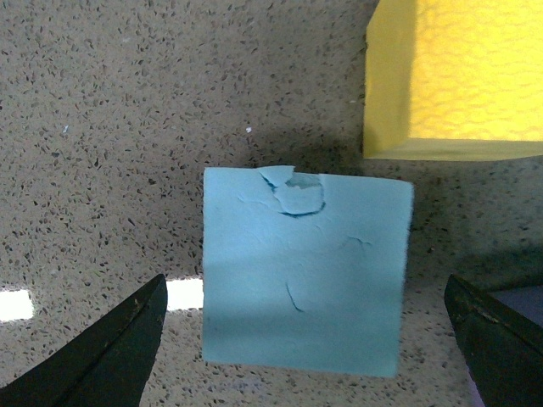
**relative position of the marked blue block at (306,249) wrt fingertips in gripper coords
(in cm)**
0.2 cm right / 1.2 cm up / 0.0 cm forward.

